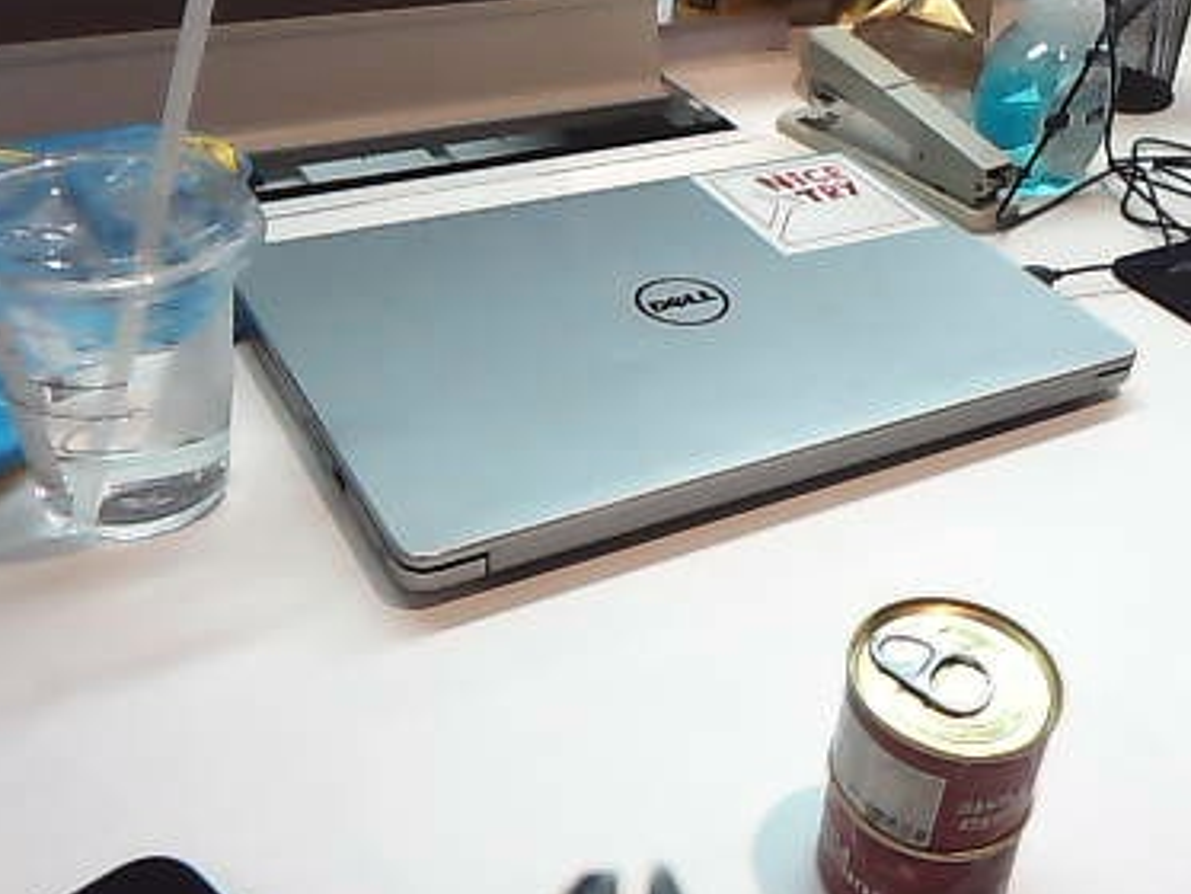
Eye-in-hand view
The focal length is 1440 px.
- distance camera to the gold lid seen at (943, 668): 0.365 m
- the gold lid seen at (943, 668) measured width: 0.053 m
